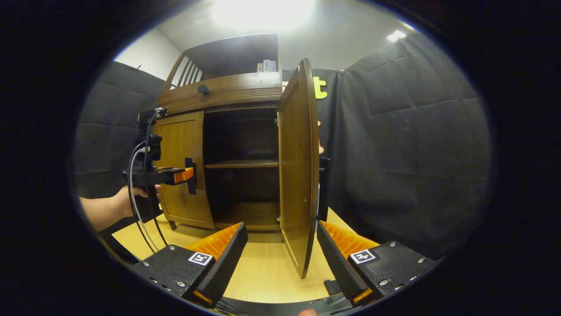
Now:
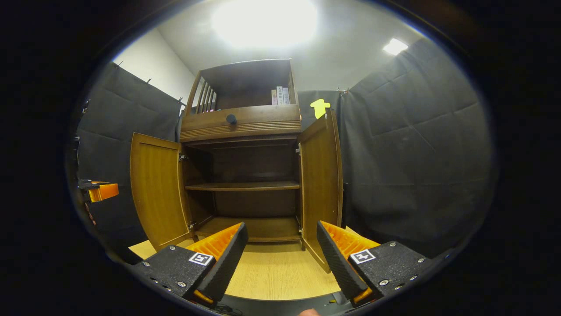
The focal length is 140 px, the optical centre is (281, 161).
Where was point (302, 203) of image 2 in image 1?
[280, 185]
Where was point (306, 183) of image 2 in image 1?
[283, 160]
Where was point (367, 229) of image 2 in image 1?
[360, 221]
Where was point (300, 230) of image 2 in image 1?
[278, 218]
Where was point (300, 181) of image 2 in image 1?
[278, 158]
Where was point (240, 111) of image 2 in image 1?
[215, 81]
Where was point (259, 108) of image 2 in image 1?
[235, 76]
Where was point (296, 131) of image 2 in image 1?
[275, 99]
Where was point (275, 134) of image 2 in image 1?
[250, 104]
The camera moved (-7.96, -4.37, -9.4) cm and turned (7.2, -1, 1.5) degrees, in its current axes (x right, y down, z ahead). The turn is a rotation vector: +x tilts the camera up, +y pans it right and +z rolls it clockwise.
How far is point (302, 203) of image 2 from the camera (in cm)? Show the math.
Match in image 1: (280, 185)
Lens distortion: too large to triangulate
Depth ≈ 55.5 cm
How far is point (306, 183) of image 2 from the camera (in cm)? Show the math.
Match in image 1: (283, 160)
Lens distortion: small
Corrected for the turn = (283, 160) rotated by (-7.2, 1, -1.5) degrees = (286, 178)
Shift in x = 286 − 306 = -20 px
Pixels from centre = 286 − 281 = 5 px
Depth = (focal length × move right − pixels from centre × move ahead) / shift = (140 × (-7.96) − 5 × (-9.4)) / (-20) = (-1114.4 − (-47)) / (-20) = -1067.4 / (-20) = 53.4 cm
